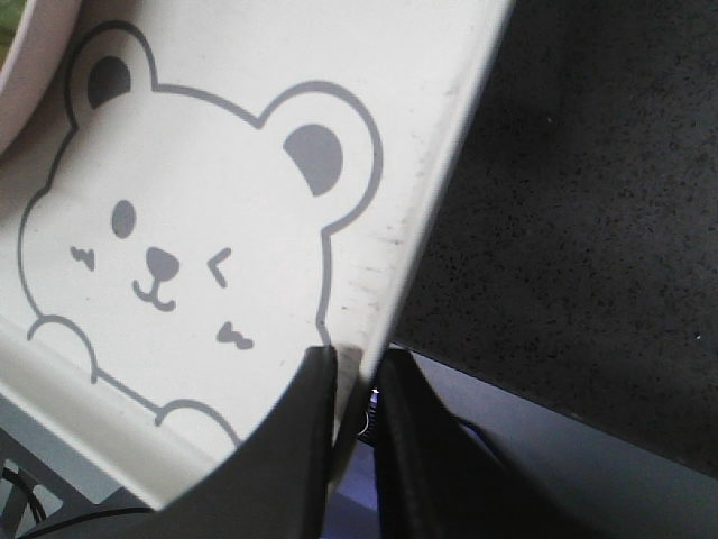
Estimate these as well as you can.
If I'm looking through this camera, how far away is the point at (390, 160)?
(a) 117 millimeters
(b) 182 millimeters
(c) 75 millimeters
a
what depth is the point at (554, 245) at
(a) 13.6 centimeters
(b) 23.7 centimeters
b
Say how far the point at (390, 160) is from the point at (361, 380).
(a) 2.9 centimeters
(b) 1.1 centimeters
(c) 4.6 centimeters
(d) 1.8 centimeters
c
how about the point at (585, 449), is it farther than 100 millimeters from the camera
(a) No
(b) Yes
b
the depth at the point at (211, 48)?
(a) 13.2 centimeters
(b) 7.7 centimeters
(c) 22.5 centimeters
a
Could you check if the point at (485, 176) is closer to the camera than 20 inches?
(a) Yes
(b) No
a
